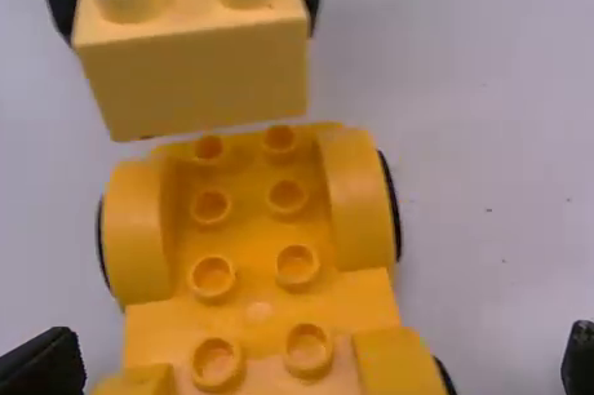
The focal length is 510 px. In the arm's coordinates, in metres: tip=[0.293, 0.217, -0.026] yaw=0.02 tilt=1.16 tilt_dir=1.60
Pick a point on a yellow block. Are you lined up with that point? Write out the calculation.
Yellow block: at (193, 78)
Going straight down, the gripper lands at: (321, 352)
Gap right in the image: about -0.017 m
Gap up in the image: about 0.023 m
Image right, in the arm's axes = (cos(yaw), sin(yaw)) = (cos(0.02), sin(0.02)) = (1.000, 0.020)
Image up, in the arm's axes = (-sin(yaw), cos(yaw)) = (-0.020, 1.000)
Move = gap right * image right + gap up * image up = -0.017 * (1.000, 0.020) + 0.023 * (-0.020, 1.000) = (-0.017, 0.023) m
Target = tip + move = (0.293, 0.217) + (-0.017, 0.023) = (0.276, 0.240) m
Length of the move = sqrt((-0.017)^2 + 0.023^2) = 0.029 m
Lined up (within 0.02 m)? 0.029 >= 0.02, so no
